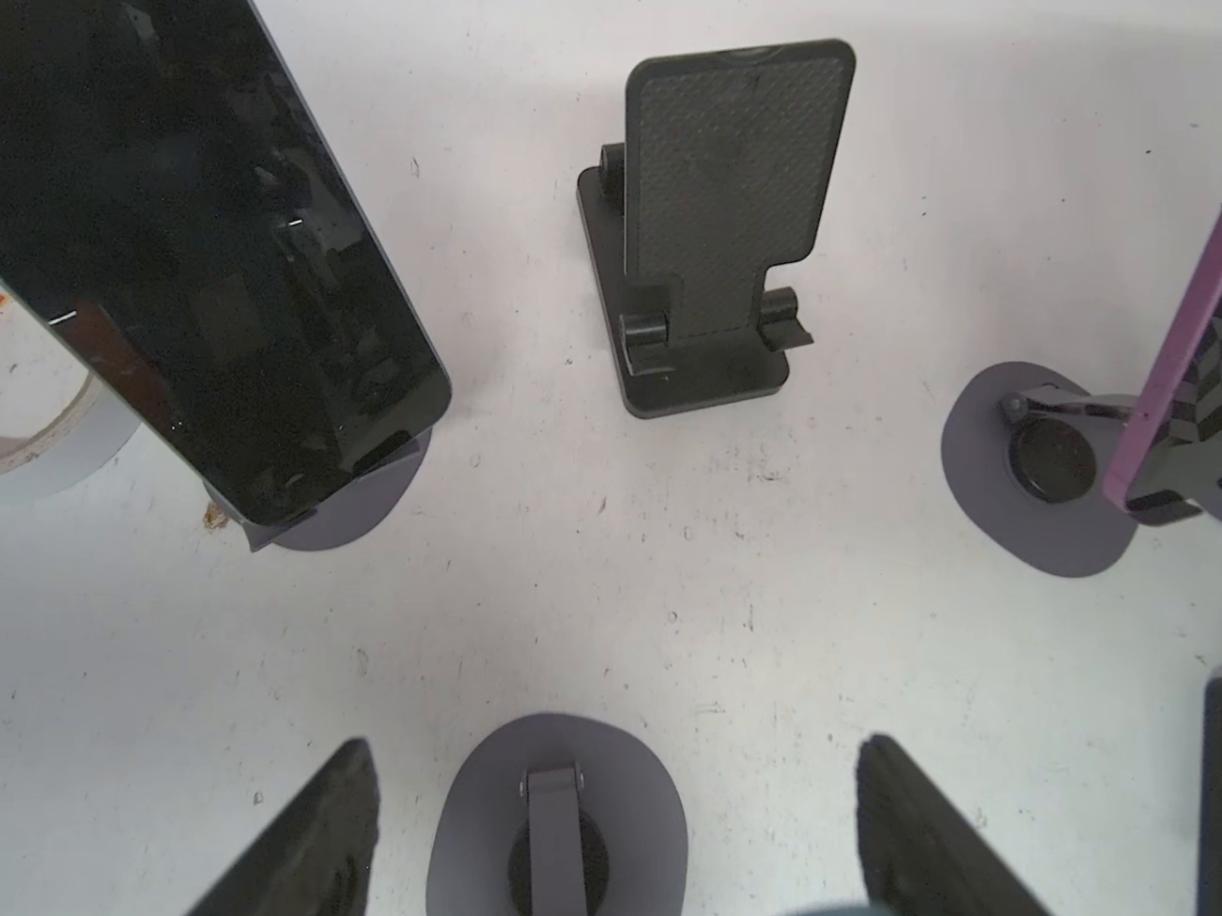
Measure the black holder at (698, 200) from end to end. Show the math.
Real span ≈ 12.5 cm
Edge pixels: (671, 413), (727, 51)
Apparent span = √((727 - 671)² + (413 - 51)²) = 366 px
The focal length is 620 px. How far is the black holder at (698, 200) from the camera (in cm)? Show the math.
Distance = focal length · real span / apparent span = 620 · 12.5 / 366 = 21.2 cm
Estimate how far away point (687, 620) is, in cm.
23.7
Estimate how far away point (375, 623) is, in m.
0.229
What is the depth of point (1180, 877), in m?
0.218
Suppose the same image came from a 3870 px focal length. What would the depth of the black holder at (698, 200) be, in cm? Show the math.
Distance = focal length · real span / apparent span = 3870 · 12.5 / 366 = 132.2 cm
